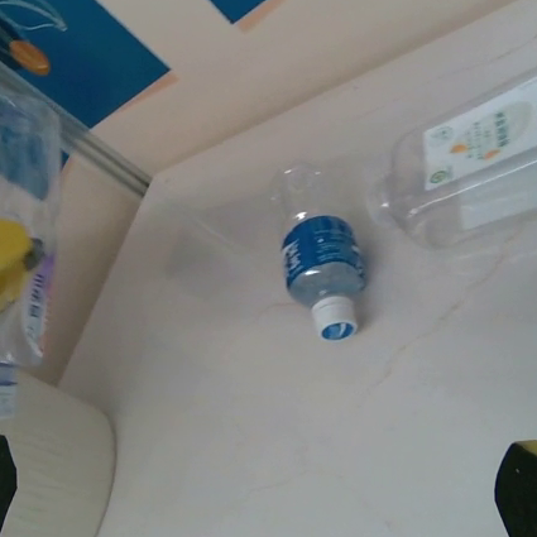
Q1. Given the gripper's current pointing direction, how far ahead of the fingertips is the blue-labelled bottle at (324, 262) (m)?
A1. 0.269

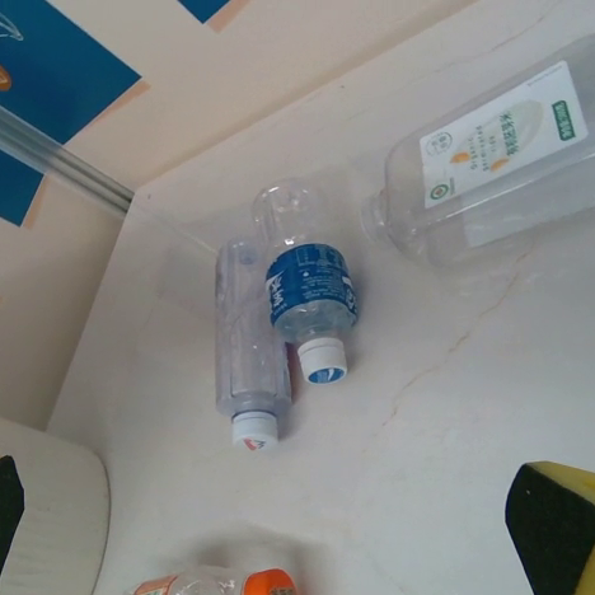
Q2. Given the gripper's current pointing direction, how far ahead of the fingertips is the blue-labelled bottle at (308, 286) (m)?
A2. 0.238

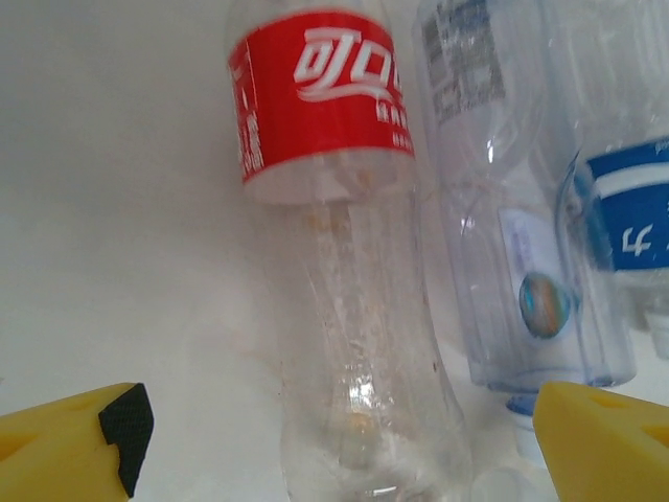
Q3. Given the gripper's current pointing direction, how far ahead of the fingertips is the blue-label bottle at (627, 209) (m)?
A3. 0.074

